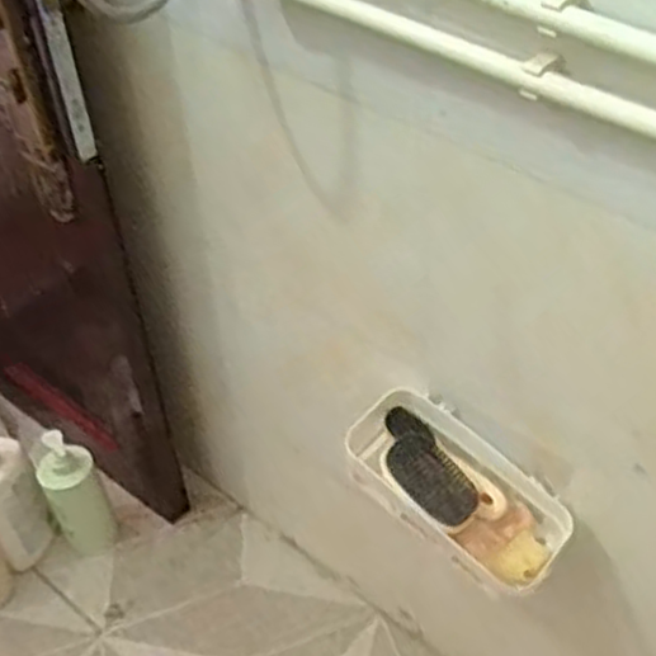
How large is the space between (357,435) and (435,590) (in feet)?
1.395

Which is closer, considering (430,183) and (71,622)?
(430,183)

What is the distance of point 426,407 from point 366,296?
0.163 metres

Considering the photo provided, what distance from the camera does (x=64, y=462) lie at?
141.2 cm

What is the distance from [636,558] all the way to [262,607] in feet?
2.231

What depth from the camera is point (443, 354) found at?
3.347 feet

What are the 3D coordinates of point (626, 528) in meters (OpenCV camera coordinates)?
(0.292, 0.196, 0.887)

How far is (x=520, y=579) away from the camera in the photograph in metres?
0.918

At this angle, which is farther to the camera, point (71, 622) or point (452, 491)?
point (71, 622)

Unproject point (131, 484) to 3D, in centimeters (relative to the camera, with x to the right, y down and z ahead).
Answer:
(-30.9, 24.7, 152.2)

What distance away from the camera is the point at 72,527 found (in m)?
1.494

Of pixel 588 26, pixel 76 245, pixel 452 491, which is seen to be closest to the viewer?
pixel 588 26

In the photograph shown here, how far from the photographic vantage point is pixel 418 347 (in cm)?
104.9

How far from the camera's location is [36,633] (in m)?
1.411

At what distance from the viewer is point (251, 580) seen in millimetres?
1443

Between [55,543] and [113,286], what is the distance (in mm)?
571

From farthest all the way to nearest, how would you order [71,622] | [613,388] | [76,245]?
[76,245] → [71,622] → [613,388]

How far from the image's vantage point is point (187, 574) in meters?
1.454

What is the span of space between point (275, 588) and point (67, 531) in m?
0.338

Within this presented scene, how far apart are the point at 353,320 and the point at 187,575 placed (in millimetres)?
564

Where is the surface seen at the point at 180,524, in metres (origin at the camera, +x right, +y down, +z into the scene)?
(-0.229, 0.310, 1.503)

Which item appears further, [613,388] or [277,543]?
[277,543]

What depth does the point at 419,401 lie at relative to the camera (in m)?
1.006
